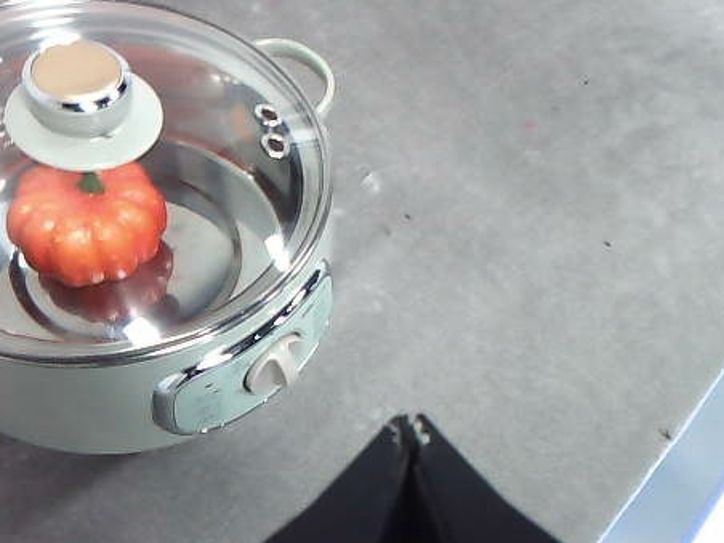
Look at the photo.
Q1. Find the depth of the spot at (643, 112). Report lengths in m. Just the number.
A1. 0.665

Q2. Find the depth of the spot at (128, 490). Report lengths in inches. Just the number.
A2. 17.5

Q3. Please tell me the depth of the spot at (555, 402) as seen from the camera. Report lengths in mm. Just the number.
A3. 499

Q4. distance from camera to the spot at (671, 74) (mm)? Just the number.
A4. 697

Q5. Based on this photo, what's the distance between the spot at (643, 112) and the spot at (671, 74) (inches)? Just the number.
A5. 2.7

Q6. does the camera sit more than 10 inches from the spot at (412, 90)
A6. yep

